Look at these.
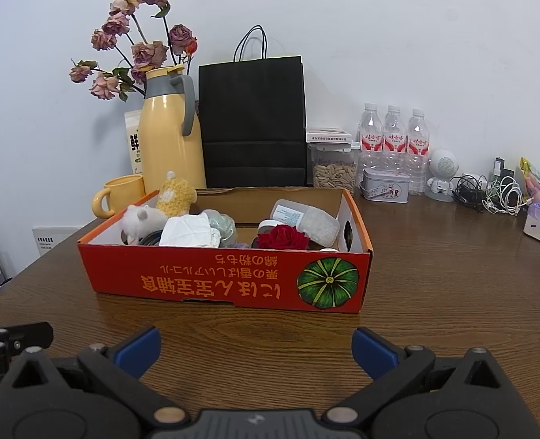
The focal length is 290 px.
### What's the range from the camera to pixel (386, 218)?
54.2 cm

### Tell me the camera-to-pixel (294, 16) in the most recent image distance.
64.0 cm

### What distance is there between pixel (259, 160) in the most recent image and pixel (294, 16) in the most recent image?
41.5 cm

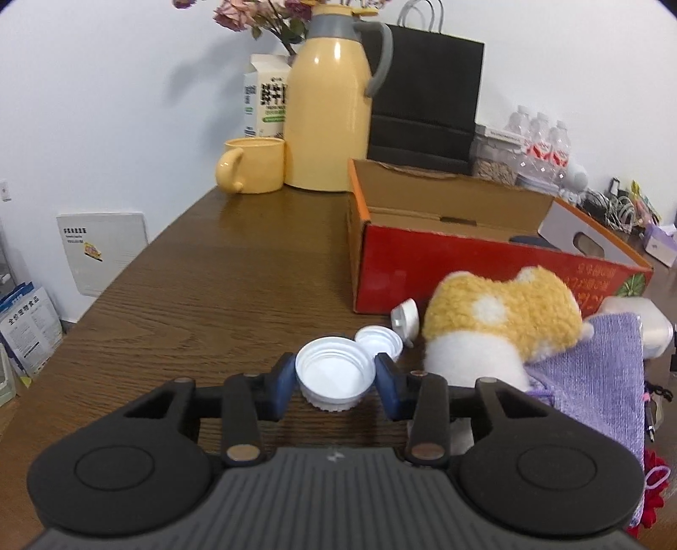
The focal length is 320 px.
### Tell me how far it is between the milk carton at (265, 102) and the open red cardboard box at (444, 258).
44.7 cm

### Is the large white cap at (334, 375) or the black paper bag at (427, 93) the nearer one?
the large white cap

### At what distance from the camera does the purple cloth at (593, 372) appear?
14.2 cm

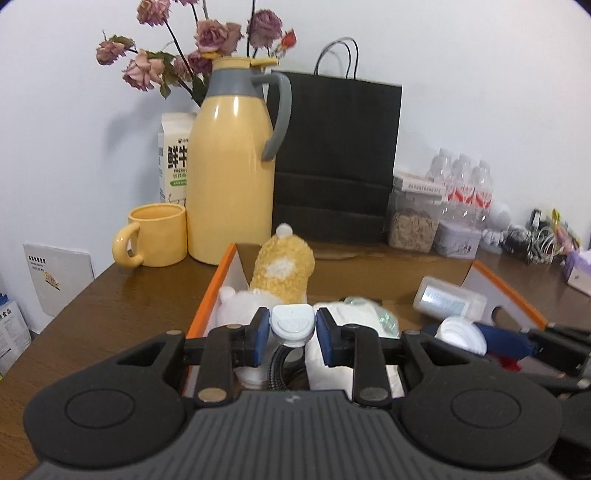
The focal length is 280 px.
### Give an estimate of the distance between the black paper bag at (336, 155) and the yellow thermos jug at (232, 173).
21.9 cm

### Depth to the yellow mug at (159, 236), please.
36.8 cm

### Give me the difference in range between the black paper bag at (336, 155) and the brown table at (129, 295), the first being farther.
18.4 cm

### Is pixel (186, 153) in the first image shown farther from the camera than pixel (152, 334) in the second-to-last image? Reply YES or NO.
YES

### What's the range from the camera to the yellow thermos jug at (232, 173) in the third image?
36.1 cm

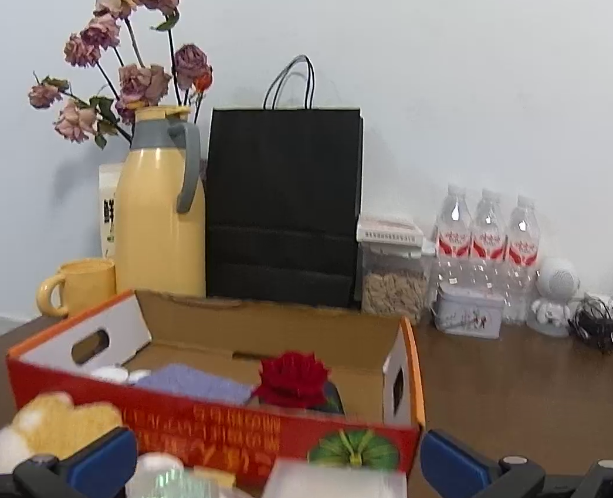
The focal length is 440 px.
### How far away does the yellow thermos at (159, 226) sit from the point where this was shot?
58.2 cm

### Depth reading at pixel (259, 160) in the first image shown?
68.2 cm

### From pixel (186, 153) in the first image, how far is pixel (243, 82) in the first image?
22.2 cm

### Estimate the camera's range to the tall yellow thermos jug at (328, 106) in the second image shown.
41.0 cm

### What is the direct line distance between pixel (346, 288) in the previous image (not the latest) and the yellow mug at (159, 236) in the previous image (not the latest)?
27.1 cm

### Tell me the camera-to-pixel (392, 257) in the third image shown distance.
32.4 cm

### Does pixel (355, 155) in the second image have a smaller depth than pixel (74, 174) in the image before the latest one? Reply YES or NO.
YES

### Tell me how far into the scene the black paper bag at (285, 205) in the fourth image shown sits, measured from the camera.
69.1 cm

